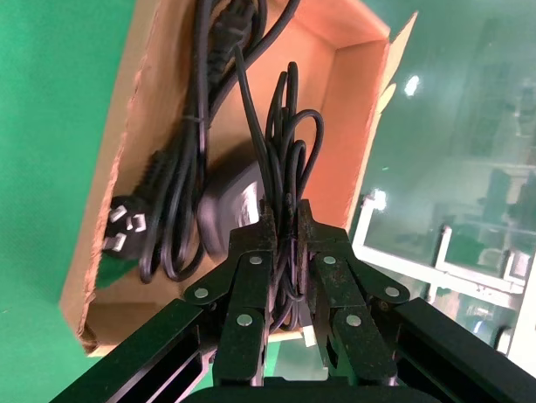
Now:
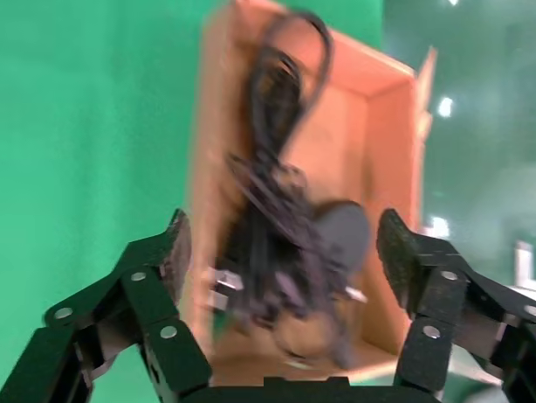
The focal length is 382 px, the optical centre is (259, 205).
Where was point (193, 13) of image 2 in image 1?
out of view
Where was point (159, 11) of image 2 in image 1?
out of view
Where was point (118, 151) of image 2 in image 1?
[2, 21]
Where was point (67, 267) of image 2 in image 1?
out of view
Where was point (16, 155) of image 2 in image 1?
out of view
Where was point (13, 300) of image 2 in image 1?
out of view
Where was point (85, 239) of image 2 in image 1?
out of view
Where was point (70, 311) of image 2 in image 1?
on the gripper
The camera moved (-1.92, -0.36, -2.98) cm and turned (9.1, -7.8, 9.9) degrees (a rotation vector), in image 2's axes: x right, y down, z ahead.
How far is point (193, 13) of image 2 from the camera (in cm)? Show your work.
Match in image 1: out of view, so can't triangulate
Depth ≈ 26.4 cm
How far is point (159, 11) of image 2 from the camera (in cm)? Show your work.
Match in image 1: out of view, so can't triangulate
Depth ≈ 25.0 cm
